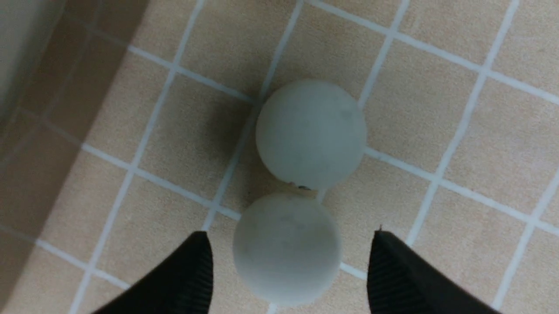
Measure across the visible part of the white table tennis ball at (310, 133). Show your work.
True size ~ 3.7 cm
Edge pixels: (298, 185), (324, 81)
Apparent size = sqrt((324 - 298)**2 + (185 - 81)**2) = 107 px
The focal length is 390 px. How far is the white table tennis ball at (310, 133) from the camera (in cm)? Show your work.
Distance = focal length * true size / apparent size = 390 * 3.7 / 107 = 13.5 cm
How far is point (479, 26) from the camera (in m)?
0.159
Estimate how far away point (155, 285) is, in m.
0.084
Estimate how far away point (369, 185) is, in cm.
15.9
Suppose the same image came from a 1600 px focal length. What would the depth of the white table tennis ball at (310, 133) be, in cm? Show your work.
Distance = focal length * true size / apparent size = 1600 * 3.7 / 107 = 55.3 cm
